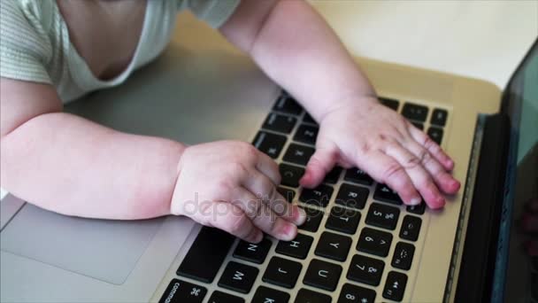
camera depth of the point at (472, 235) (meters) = 0.565
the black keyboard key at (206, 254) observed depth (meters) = 0.550
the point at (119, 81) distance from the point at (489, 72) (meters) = 0.290
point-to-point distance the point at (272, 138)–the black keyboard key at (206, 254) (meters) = 0.116
